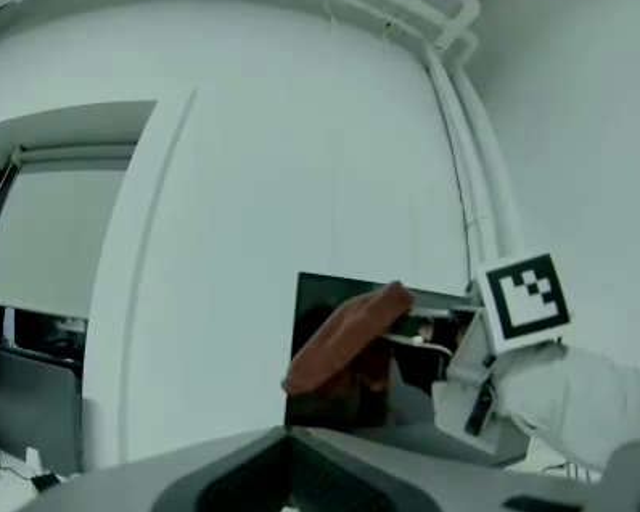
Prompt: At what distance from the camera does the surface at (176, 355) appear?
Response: roughly 44.8 centimetres

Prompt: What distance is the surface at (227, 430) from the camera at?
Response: roughly 42.6 centimetres

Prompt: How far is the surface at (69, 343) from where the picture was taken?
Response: roughly 46.9 centimetres

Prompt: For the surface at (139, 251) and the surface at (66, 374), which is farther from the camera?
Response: the surface at (139, 251)

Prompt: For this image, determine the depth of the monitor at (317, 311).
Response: roughly 33.6 centimetres

